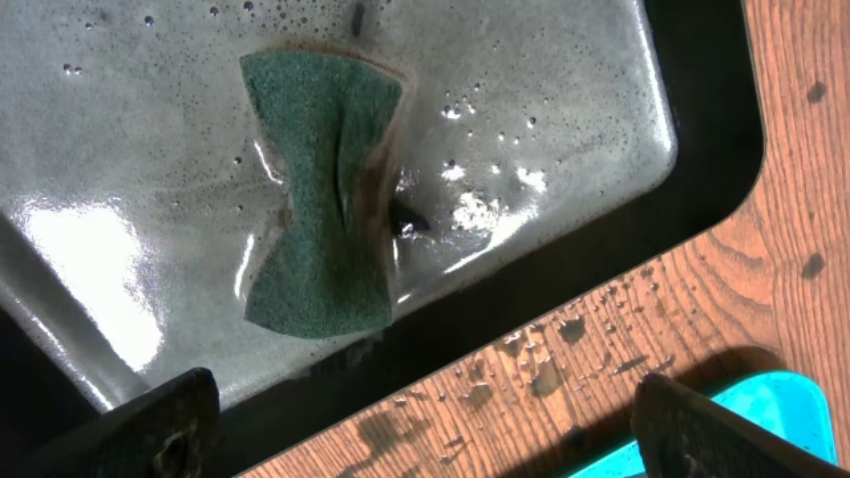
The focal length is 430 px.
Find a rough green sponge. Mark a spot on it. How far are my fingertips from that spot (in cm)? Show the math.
Where the fingertips would meet: at (422, 392), depth ≈ 9.5 cm
Rough green sponge: at (323, 97), depth ≈ 12.5 cm
Forward = object depth - fingertip depth = 12.5 - 9.5 = 3.0 cm
Right of the fingertips ≈ -2.9 cm
Down from the fingertips ≈ -7.5 cm
Straight-line distance = sqrt(forward^2 + right^2 + down^2) = sqrt(3.0^2 + (-2.9)^2 + (-7.5)^2) = 8.6 cm
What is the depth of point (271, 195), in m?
0.157
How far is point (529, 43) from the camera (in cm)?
15.9
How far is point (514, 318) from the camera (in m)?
0.156
